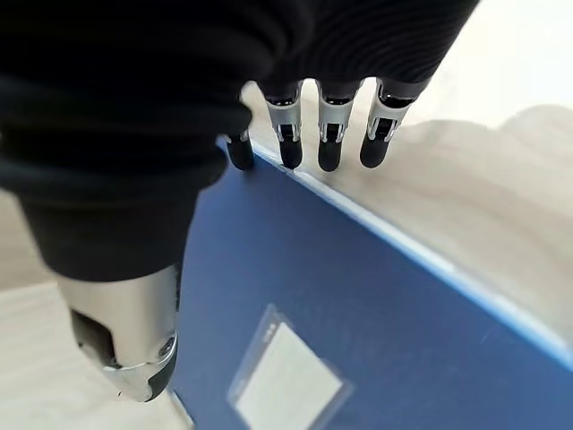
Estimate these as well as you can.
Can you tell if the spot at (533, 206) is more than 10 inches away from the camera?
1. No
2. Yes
1
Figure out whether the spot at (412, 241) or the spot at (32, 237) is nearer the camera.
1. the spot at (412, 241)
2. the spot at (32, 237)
2
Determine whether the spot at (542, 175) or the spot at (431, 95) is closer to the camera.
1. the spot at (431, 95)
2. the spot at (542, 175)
2
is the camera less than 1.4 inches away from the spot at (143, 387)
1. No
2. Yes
1
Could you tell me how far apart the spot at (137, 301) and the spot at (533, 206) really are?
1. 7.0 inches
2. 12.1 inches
1
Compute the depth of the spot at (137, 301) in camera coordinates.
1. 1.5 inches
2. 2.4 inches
2
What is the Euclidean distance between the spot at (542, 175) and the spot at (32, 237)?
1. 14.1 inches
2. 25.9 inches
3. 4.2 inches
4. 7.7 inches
4
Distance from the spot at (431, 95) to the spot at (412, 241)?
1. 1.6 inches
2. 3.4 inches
2
